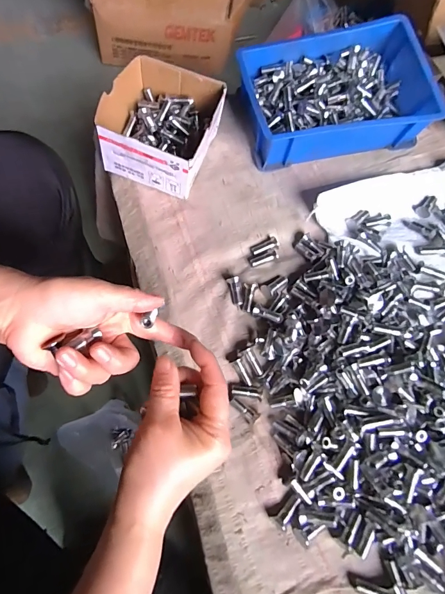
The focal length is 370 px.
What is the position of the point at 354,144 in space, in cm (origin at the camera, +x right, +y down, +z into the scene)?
(19.0, -22.4, 54.8)

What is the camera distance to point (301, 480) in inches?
15.80

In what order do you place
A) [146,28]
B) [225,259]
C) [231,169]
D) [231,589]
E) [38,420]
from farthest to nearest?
[146,28]
[38,420]
[231,169]
[225,259]
[231,589]

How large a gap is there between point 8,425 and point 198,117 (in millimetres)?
510

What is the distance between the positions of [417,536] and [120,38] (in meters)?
1.16

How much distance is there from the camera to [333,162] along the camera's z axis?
0.57 metres

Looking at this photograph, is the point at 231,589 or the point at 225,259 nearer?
the point at 231,589

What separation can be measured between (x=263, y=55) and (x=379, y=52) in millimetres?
181

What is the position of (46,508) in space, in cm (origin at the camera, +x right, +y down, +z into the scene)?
(-31.1, 36.9, 63.3)

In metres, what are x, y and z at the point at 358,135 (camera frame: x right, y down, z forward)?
(0.186, -0.225, 0.519)

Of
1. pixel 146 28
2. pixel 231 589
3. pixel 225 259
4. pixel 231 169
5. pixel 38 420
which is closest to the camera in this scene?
pixel 231 589

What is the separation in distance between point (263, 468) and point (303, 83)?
522mm

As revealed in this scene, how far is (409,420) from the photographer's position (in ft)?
1.33

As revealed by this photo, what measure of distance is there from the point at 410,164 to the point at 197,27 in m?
0.67

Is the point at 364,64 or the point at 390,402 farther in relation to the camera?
the point at 364,64

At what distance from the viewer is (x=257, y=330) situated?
1.503ft

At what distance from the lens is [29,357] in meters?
0.26

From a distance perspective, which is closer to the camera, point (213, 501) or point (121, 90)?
point (213, 501)

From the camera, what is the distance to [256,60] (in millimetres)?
545

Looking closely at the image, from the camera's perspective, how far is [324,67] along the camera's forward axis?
0.55 metres

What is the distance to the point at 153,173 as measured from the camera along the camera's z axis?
1.560 feet

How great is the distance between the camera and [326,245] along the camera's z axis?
51.0 cm

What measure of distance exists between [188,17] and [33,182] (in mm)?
775
